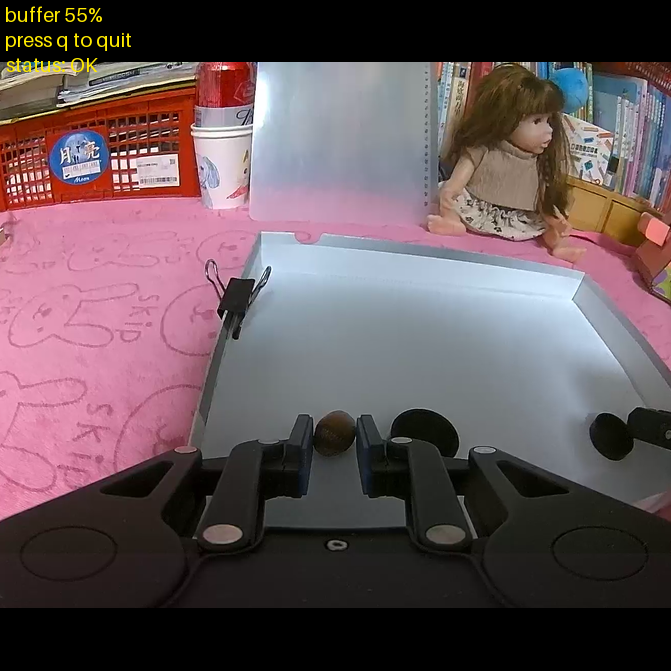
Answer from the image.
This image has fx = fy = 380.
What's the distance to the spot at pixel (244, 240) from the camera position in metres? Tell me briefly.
0.344 metres.
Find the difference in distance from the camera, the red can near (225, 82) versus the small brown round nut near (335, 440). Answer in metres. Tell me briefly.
About 0.153 metres.
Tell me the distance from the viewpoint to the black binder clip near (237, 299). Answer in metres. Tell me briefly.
About 0.205 metres.
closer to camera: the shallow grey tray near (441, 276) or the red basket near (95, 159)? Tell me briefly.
the shallow grey tray
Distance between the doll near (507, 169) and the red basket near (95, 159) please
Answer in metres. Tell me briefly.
Straight line: 0.535 metres.
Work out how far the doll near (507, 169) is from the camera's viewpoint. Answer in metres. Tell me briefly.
0.401 metres.
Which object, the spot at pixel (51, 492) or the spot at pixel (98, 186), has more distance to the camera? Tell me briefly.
Probably the spot at pixel (98, 186).
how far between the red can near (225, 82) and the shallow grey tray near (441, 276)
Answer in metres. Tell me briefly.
Approximately 0.288 metres.
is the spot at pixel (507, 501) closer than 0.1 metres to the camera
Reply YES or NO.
YES
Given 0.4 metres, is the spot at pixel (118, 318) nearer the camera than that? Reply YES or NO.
YES
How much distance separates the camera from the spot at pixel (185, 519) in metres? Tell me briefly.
Around 0.074 metres.
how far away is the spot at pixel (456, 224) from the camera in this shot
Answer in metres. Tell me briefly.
Approximately 0.407 metres.
